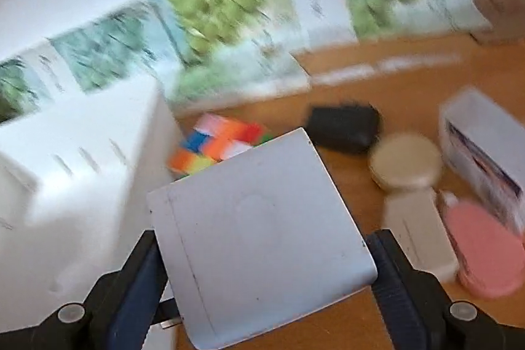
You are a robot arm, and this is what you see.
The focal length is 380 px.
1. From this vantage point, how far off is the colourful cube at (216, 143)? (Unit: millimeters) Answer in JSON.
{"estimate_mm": 271}
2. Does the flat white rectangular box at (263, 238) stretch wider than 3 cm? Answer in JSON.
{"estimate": true}
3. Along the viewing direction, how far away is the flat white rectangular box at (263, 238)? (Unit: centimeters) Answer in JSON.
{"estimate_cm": 10}
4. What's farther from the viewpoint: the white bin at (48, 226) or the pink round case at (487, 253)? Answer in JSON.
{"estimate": "white bin"}
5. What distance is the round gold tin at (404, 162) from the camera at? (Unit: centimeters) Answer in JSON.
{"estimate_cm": 26}
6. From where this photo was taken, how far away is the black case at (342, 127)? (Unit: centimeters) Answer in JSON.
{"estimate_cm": 29}
